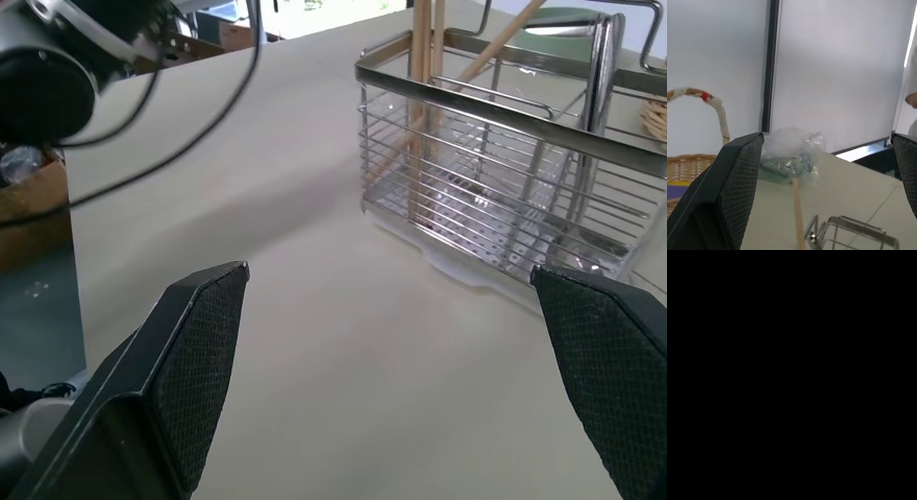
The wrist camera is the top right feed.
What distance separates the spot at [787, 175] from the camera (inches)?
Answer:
Close to 21.7 inches.
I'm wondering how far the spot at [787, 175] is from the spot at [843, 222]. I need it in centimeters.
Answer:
~30.8 centimeters
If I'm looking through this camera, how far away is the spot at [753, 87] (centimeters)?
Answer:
89.0 centimeters, roughly.
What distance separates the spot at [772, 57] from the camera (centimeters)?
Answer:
The spot at [772, 57] sits about 89.0 centimeters away.
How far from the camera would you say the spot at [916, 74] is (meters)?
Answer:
About 0.828 meters from the camera.
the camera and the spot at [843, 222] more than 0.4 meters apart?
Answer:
No.
